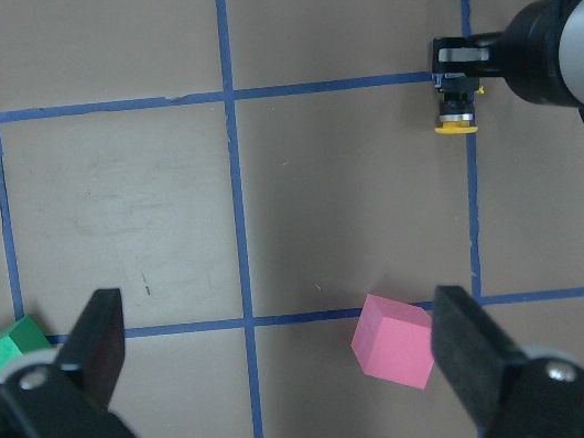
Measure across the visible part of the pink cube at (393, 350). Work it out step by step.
Physical size: about 7.5 cm
Endpoints: (386, 378), (405, 304)
Apparent size = sqrt((405 - 386)^2 + (378 - 304)^2) = 76 px
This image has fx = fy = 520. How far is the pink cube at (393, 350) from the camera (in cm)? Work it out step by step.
Distance = focal length * physical size / apparent size = 520 * 7.5 / 76 = 51.3 cm
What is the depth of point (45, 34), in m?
0.503
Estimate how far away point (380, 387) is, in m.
0.541
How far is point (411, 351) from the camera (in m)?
0.467
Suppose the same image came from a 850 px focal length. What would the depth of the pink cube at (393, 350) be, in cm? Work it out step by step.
Distance = focal length * physical size / apparent size = 850 * 7.5 / 76 = 83.9 cm
